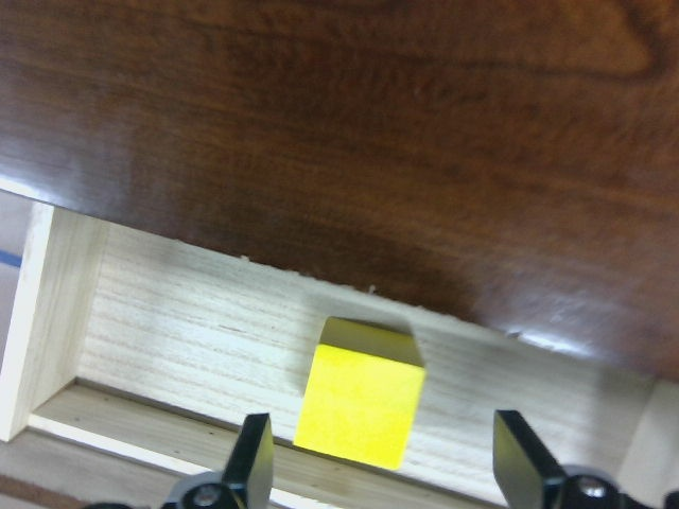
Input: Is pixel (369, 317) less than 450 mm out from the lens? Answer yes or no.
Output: Yes
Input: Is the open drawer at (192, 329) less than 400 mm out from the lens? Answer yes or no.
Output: Yes
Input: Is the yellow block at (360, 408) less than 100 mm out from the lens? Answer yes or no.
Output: No
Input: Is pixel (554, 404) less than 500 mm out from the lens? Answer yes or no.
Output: Yes
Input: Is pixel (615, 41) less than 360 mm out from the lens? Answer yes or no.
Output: Yes
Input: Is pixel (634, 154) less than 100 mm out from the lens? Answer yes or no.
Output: No
